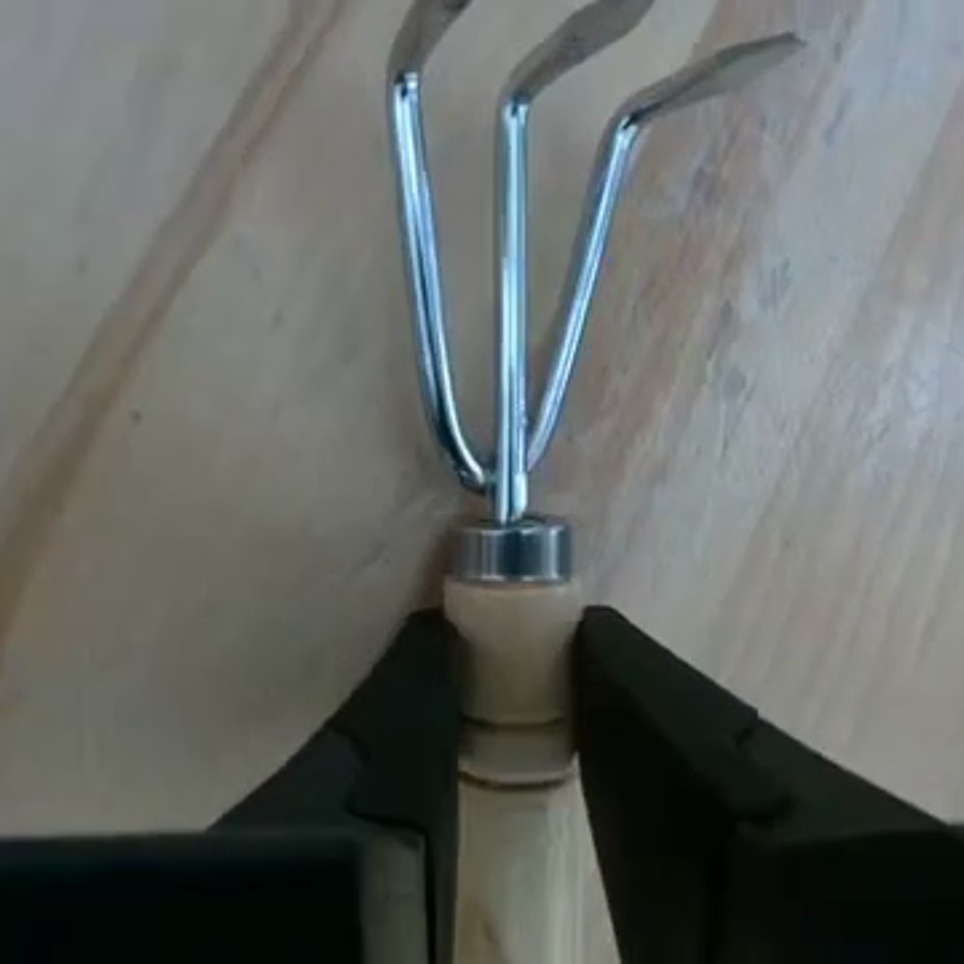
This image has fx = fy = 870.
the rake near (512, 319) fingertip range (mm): 41
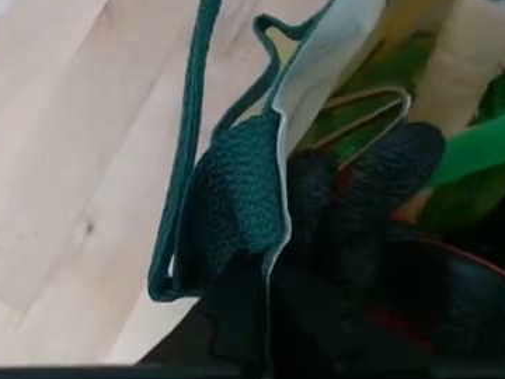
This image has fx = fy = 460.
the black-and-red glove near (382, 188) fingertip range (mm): 37
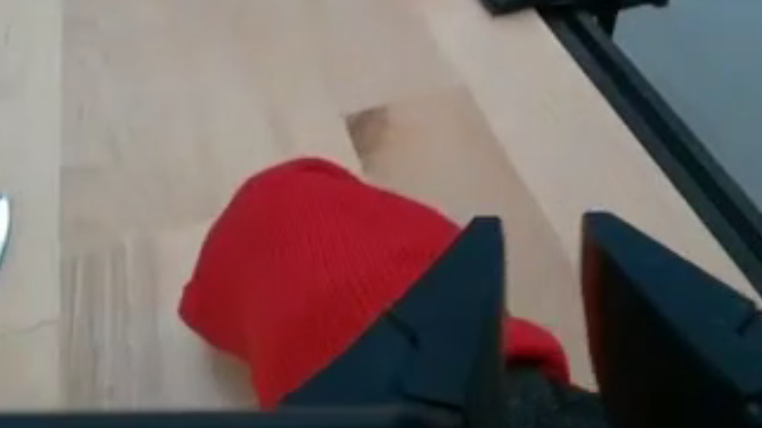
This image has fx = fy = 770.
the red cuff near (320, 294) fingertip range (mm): 60
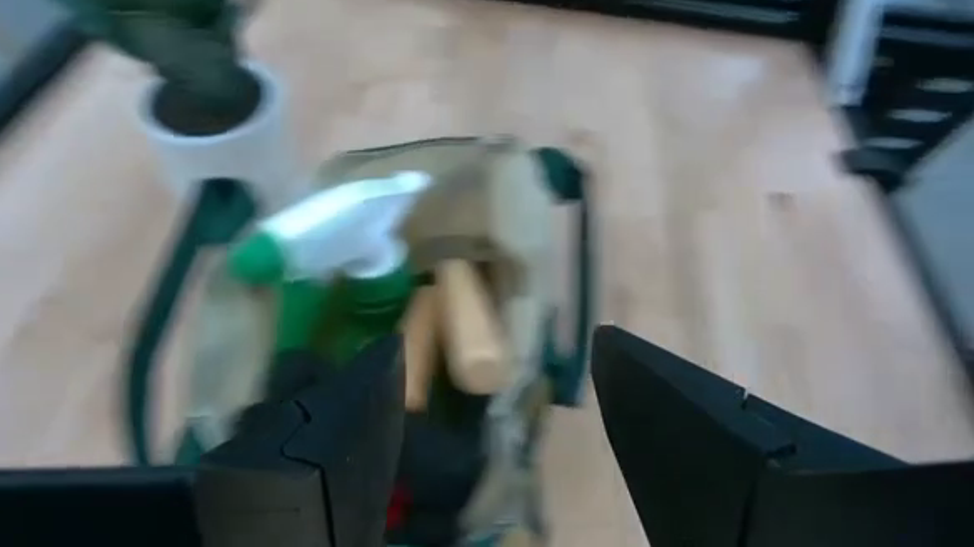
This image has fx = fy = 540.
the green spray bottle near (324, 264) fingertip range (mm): 108
